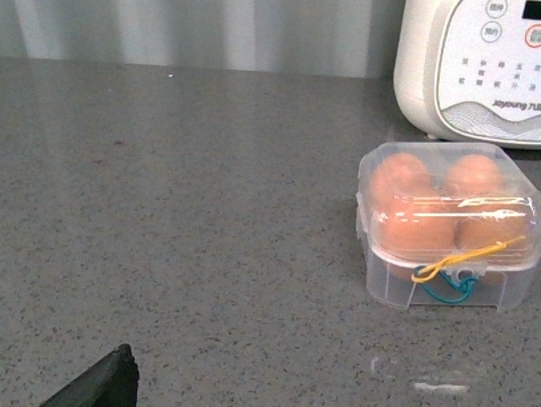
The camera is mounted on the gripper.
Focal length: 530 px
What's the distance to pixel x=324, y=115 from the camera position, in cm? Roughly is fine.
60 cm
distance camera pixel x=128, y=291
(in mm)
310 mm
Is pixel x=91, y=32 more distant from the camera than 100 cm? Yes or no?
No
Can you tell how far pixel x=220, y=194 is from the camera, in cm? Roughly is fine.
42 cm
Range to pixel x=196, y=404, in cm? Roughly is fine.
23 cm
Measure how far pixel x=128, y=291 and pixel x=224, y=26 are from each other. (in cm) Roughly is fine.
53 cm
